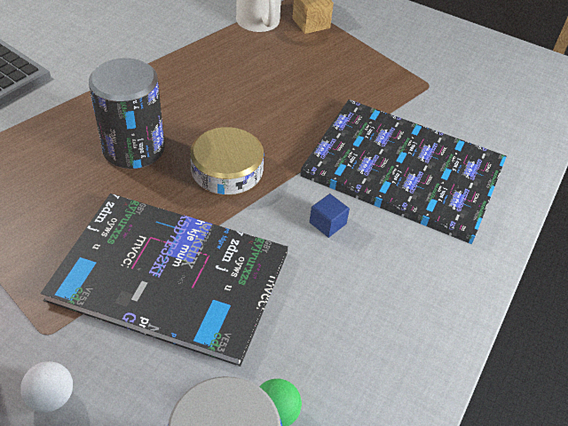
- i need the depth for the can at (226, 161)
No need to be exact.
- 75 centimetres
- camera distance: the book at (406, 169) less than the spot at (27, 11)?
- yes
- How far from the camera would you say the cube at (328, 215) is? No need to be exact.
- 71 centimetres
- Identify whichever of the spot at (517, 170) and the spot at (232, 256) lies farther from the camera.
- the spot at (517, 170)
